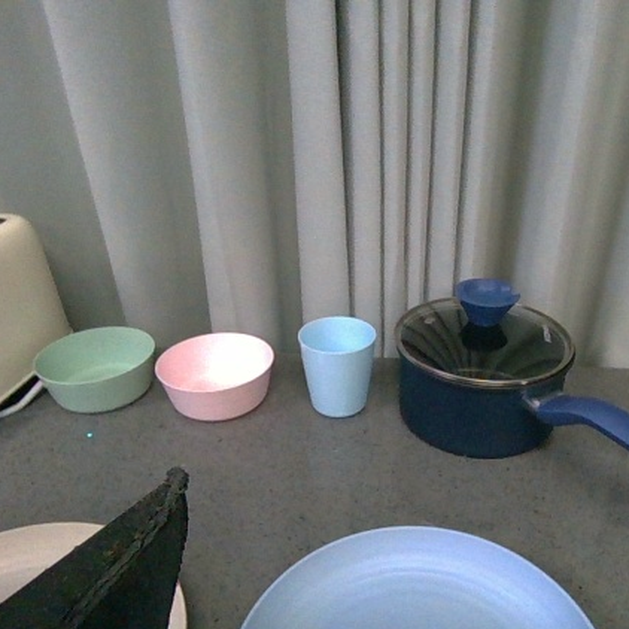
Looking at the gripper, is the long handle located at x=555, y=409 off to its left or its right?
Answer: Right.
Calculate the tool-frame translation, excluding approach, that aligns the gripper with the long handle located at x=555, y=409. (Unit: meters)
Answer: Right: 0.132 m, down: 0.198 m.
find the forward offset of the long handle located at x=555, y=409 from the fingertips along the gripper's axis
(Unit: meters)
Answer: 0.318 m.
